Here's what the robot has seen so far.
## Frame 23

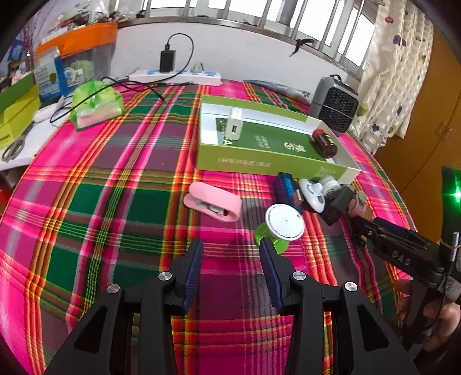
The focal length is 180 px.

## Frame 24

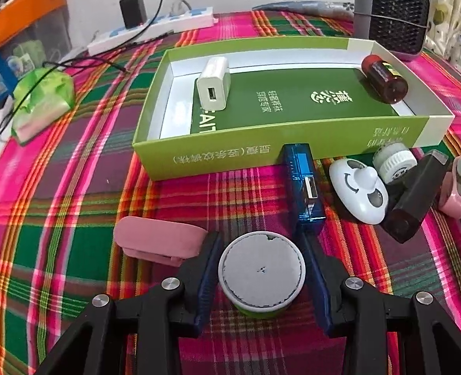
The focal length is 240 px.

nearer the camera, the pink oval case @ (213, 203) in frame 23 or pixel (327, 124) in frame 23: the pink oval case @ (213, 203) in frame 23
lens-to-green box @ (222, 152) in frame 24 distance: 0.142 m
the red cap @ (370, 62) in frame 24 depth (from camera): 0.188 m
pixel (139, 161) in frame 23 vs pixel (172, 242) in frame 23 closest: pixel (172, 242) in frame 23
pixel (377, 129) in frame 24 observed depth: 0.132 m
